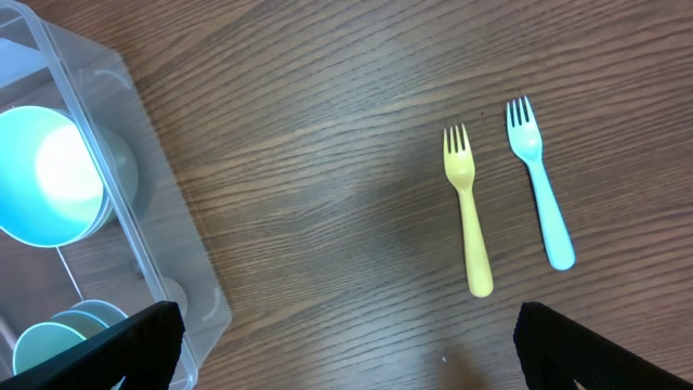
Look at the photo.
How far is the spot at (x=618, y=155) from where the picture was taken?
Approximately 11.8 in

Compute the norm of the vector from the spot at (x=672, y=43) to the spot at (x=599, y=113).
Approximately 2.9 in

Find the depth of the spot at (x=85, y=359).
Approximately 2.5 in

Depth estimate for the spot at (x=316, y=186), please.
Approximately 13.2 in

